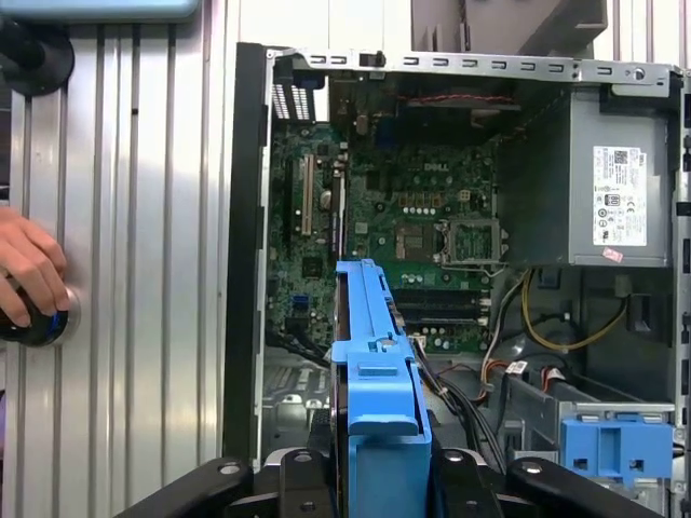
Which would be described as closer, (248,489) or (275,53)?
(248,489)

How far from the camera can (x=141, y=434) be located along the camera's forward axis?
476 millimetres

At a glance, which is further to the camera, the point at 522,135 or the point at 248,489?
the point at 522,135

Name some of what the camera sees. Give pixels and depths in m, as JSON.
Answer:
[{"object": "dark round knob", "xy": [43, 325], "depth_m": 0.438}]

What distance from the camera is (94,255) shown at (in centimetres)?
48.2

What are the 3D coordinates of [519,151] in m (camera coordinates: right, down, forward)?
(0.176, -0.112, 0.423)

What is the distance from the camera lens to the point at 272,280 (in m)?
0.458

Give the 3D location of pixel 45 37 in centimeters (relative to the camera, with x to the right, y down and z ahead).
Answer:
(-32.9, -25.2, 47.0)

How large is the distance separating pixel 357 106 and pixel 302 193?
0.111m

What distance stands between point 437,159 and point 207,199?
261 millimetres

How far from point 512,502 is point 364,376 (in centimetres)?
4.8

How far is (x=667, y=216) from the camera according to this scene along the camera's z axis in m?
0.331

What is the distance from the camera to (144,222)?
1.584ft

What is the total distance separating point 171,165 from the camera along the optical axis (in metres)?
0.485

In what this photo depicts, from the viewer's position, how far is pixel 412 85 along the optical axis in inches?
13.00

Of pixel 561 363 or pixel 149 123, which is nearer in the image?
pixel 561 363

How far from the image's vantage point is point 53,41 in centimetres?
47.3

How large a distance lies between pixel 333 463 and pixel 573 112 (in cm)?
33.3
